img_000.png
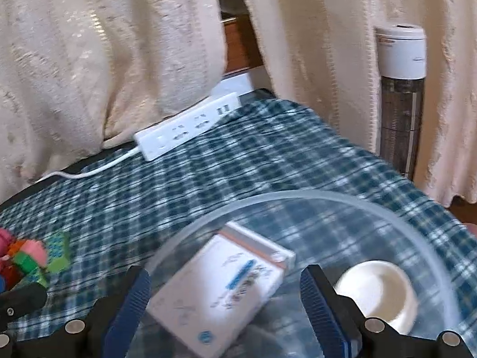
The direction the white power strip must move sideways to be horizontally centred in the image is right.
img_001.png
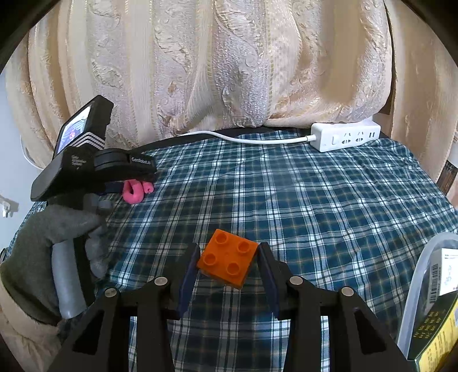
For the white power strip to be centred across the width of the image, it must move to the left.
